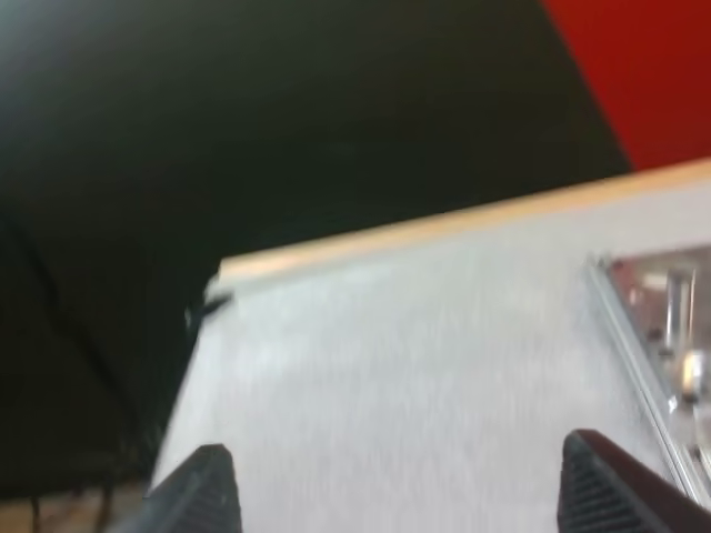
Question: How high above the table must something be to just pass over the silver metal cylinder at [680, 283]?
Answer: It reaches 9.7 cm.

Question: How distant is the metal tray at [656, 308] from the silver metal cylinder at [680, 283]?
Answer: approx 4.8 cm

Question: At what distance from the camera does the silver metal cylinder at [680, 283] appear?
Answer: It's roughly 46.5 cm from the lens.

